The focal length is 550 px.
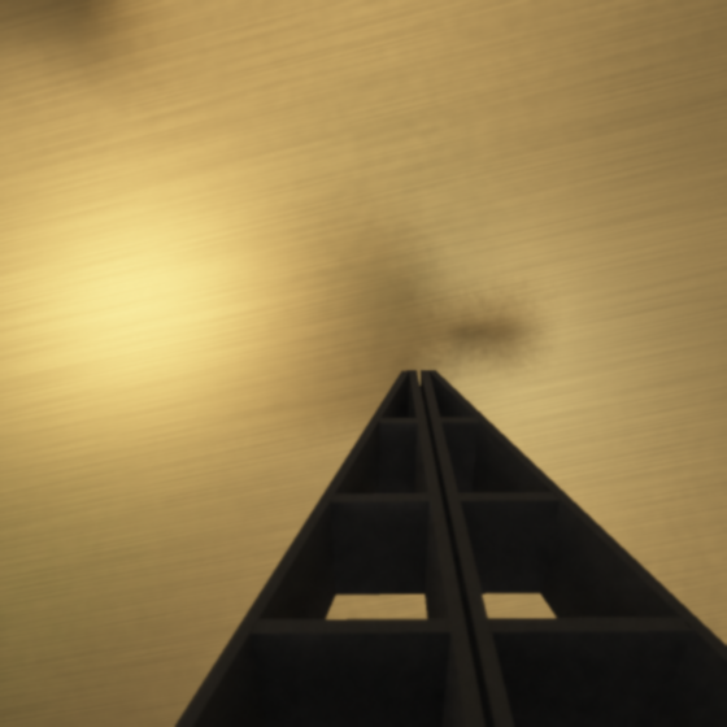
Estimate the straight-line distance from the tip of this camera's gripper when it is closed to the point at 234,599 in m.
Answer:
0.09

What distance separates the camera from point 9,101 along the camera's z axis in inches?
4.98

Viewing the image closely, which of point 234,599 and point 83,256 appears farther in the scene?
point 234,599

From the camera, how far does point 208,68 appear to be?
12.4 cm

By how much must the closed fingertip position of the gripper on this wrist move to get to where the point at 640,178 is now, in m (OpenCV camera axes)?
(0.054, -0.051, 0.012)

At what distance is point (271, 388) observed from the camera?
14.3 centimetres

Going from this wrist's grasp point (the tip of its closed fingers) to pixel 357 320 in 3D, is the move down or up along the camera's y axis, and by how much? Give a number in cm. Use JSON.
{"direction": "up", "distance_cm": 1.8}

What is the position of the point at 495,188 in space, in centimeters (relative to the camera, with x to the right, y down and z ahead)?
(3.1, -4.1, 12.9)

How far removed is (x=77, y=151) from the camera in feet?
0.42

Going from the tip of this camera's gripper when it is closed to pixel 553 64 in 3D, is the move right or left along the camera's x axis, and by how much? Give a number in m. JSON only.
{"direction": "right", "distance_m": 0.031}

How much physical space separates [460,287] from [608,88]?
55 millimetres

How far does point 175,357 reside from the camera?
0.14m

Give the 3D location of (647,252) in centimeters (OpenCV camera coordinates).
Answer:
(6.9, -2.7, 13.2)

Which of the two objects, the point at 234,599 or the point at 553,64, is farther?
the point at 234,599

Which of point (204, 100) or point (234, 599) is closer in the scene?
point (204, 100)

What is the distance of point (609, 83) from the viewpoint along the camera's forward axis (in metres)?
0.12

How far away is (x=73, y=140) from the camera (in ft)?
0.42

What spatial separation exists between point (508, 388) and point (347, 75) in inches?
3.34

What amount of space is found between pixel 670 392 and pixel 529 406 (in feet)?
0.12

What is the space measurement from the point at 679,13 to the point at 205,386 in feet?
0.46

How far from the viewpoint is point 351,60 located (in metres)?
0.12

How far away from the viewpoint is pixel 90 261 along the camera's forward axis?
0.445 feet

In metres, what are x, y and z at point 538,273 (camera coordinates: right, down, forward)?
(0.043, -0.022, 0.134)

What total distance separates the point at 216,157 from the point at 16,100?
4.7 cm

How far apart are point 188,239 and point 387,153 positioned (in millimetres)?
52
